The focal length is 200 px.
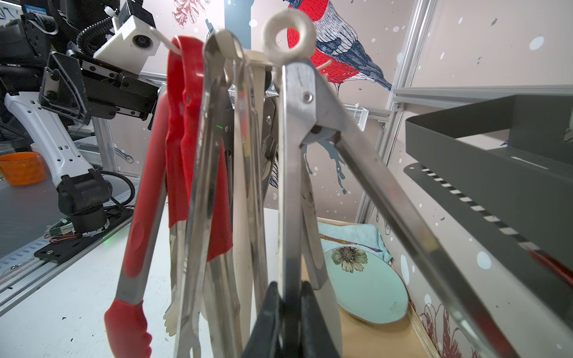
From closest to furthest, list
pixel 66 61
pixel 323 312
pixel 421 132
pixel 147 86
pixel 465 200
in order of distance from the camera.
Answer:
pixel 323 312, pixel 465 200, pixel 421 132, pixel 66 61, pixel 147 86

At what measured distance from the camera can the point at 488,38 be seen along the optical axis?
13.60 inches

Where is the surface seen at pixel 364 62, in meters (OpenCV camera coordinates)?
(0.229, -0.318, 0.596)

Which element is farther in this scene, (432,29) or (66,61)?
(432,29)

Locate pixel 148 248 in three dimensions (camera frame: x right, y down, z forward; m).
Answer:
(-0.090, 0.043, 0.130)

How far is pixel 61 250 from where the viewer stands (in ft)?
1.50

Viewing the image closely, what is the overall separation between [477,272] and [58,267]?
792mm

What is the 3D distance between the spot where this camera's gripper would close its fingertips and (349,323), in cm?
38.4

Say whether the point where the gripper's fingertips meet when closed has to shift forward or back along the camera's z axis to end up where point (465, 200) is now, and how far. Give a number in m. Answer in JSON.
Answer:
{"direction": "forward", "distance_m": 0.067}

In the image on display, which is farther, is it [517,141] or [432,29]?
[432,29]

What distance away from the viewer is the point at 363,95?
24.67 inches

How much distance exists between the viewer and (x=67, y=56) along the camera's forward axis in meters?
0.23

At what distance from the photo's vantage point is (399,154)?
598mm

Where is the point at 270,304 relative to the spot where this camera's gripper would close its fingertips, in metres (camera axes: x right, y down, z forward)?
(-0.007, -0.005, -0.019)

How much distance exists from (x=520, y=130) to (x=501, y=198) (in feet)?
0.61

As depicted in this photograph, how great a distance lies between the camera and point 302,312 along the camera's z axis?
0.07 metres

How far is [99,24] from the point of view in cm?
26.6

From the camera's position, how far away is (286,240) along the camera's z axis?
8.1 centimetres

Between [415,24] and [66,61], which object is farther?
[415,24]

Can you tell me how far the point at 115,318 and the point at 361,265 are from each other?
20.03 inches

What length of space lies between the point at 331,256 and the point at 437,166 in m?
0.41

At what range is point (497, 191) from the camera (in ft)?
0.38

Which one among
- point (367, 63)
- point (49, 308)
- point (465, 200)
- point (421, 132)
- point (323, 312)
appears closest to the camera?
point (323, 312)

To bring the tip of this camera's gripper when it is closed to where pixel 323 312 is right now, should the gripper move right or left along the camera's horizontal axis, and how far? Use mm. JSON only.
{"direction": "right", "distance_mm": 22}

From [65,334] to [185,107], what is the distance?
47.6 cm

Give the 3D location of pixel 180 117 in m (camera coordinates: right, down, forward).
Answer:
(-0.059, -0.031, 0.110)

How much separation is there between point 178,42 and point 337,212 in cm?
74.8
